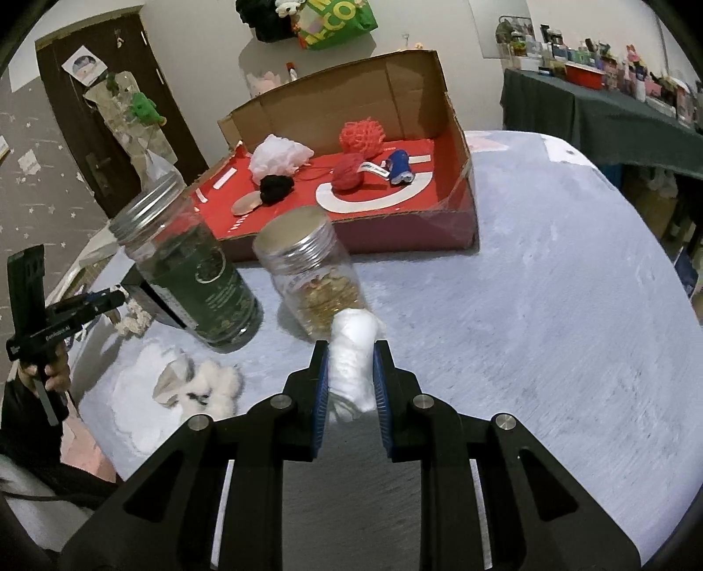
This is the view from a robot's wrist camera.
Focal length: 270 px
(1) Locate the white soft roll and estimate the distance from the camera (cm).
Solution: x=354, y=355, 11 centimetres
